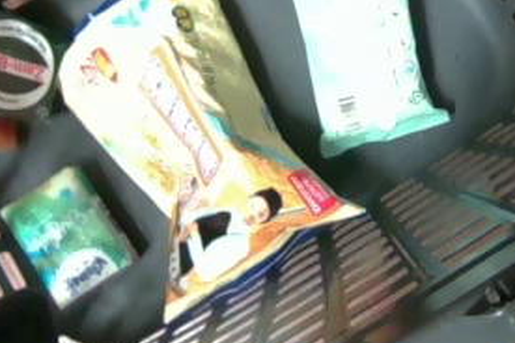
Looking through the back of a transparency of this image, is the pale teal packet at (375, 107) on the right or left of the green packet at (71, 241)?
Left.

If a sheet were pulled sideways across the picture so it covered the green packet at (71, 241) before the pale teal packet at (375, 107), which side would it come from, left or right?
Left.

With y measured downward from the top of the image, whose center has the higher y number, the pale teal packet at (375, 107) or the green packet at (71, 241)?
The green packet.

